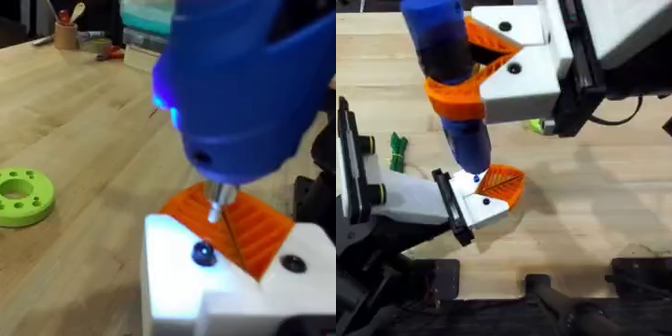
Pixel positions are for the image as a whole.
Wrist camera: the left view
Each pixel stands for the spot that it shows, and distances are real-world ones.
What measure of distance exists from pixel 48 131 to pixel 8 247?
23.9cm

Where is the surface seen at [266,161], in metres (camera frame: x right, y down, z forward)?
(0.030, -0.002, 0.108)

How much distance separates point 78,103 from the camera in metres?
0.64

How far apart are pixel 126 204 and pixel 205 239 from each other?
0.34m

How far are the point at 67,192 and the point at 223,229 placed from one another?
0.34 metres

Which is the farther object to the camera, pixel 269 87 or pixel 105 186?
pixel 105 186

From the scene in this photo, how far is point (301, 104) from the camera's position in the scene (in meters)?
0.10

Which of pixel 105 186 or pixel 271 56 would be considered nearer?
pixel 271 56

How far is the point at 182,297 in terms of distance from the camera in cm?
8.3

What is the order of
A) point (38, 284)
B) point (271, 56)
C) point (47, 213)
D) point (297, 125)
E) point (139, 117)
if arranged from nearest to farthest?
point (271, 56)
point (297, 125)
point (38, 284)
point (47, 213)
point (139, 117)

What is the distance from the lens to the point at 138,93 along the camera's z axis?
0.74 metres

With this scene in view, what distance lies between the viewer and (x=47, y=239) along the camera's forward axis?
35.9 centimetres

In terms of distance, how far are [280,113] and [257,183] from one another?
1.536 feet

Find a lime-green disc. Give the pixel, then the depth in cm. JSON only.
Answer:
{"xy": [14, 195], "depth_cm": 39.5}

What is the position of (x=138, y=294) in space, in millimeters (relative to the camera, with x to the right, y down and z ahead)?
(-29, 125, 335)

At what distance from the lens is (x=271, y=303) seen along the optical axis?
2.99 inches

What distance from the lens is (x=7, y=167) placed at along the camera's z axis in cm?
43.3

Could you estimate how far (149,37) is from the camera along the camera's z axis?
0.83 meters

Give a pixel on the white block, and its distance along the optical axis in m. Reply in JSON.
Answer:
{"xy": [188, 279], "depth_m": 0.088}
